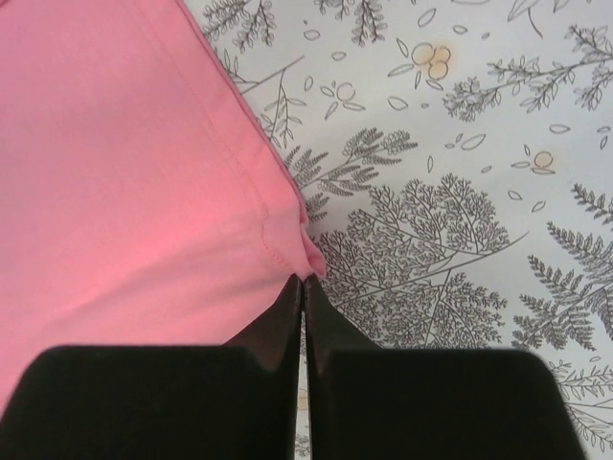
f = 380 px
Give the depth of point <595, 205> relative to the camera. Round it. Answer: 17 cm
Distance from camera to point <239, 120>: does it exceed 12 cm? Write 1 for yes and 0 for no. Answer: 1
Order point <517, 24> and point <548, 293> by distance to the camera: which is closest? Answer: Point <517, 24>
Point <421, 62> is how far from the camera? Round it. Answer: 16 cm
